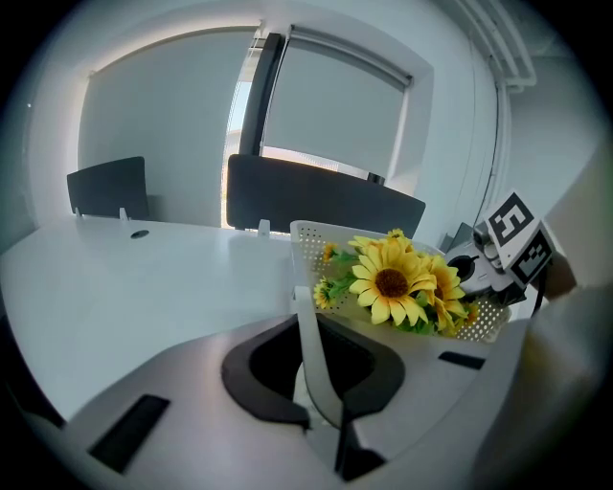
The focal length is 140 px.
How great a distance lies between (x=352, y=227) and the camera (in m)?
0.520

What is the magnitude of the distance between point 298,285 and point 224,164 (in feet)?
2.136

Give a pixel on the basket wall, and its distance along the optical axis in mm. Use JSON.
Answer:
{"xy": [306, 244], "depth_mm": 245}

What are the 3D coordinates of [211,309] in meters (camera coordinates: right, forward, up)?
(-0.157, 0.203, -0.109)

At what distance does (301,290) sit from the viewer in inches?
4.43

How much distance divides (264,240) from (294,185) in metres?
0.198

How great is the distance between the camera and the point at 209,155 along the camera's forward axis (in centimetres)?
48.4

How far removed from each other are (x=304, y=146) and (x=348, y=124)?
0.251m

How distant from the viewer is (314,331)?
8.7cm

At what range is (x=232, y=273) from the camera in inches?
11.56

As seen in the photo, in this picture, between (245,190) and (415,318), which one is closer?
(415,318)

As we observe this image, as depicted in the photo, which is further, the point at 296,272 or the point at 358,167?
the point at 358,167

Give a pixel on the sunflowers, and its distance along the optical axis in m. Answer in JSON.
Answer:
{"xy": [393, 282], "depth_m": 0.139}

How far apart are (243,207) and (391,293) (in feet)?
1.462

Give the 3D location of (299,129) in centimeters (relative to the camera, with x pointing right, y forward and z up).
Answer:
(-2.9, 55.1, 51.7)

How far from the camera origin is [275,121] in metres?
0.516

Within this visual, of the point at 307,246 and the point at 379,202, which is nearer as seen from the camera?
the point at 307,246

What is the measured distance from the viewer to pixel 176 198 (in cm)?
52.5

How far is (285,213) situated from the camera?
1.522 ft
